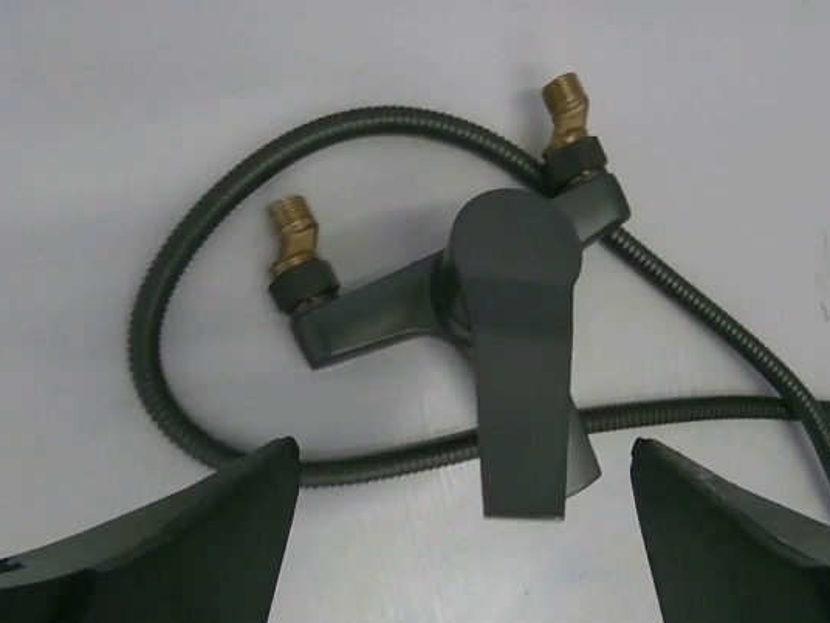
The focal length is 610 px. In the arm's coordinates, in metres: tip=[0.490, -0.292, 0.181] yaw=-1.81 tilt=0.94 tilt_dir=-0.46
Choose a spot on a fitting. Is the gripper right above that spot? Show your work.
Fitting: at (565, 99)
Spot straight below the gripper: (377, 421)
Error right in the image ≈ 0.085 m
Error up in the image ≈ 0.155 m
Image right, in the arm's axes = (cos(yaw), sin(yaw)) = (cos(-1.81), sin(-1.81)) = (-0.237, -0.972)
Image up, in the arm's axes = (-sin(yaw), cos(yaw)) = (0.972, -0.237)
Move = error right × image right + error up × image up = 0.085 × (-0.237, -0.972) + 0.155 × (0.972, -0.237) = (0.131, -0.119) m
New position = tip + move = (0.490, -0.292) + (0.131, -0.119) = (0.621, -0.411) m
Length of the move = √(0.131² + (-0.119)²) = 0.177 m
Lined up (within 0.02 m)? 0.177 ≥ 0.02, so no
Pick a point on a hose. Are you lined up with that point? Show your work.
Hose: at (310, 138)
Spot straight below the gripper: (377, 421)
Error right in the image ≈ -0.035 m
Error up in the image ≈ 0.134 m
Image right, in the arm's axes = (cos(yaw), sin(yaw)) = (cos(-1.81), sin(-1.81)) = (-0.237, -0.972)
Image up, in the arm's axes = (-sin(yaw), cos(yaw)) = (0.972, -0.237)
Move = error right × image right + error up × image up = -0.035 × (-0.237, -0.972) + 0.134 × (0.972, -0.237) = (0.139, 0.002) m
New position = tip + move = (0.490, -0.292) + (0.139, 0.002) = (0.629, -0.290) m
Length of the move = √(0.139² + 0.002²) = 0.139 m
Lined up (within 0.02 m)? 0.139 ≥ 0.02, so no
